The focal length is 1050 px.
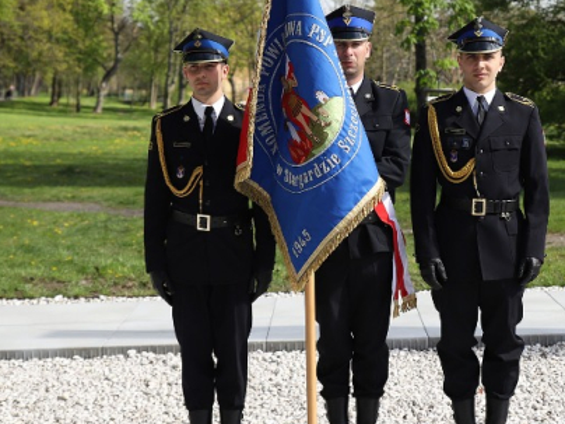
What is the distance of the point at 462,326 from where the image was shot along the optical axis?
507cm

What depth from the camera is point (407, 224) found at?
14.0 meters

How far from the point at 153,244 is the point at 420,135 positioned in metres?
1.41

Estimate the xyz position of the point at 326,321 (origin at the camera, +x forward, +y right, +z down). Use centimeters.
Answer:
(502, 21, 52)

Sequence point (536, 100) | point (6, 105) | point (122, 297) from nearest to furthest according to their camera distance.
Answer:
point (122, 297), point (536, 100), point (6, 105)

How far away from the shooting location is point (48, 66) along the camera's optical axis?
55803mm

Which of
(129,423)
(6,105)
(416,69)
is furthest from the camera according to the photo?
(6,105)

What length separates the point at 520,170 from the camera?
5097 millimetres

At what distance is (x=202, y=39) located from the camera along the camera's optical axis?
495cm

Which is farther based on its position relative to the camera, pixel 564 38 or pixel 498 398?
pixel 564 38

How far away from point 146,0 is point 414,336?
48.7 m

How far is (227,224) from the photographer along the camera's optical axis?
5.06 metres

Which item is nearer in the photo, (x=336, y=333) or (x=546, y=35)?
(x=336, y=333)

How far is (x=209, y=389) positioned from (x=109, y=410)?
169 centimetres

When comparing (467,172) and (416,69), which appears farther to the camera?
(416,69)

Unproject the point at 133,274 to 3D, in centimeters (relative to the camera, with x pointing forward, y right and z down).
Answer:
(1082, -150, 63)

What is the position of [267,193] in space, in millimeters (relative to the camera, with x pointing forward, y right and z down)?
(5000, -68, -87)

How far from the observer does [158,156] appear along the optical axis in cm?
514

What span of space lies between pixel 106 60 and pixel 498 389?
6134cm

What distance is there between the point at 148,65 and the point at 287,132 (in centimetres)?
5717

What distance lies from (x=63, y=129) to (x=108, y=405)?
33215 mm

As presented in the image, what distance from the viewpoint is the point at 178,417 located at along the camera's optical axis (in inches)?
252

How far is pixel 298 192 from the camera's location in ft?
16.2
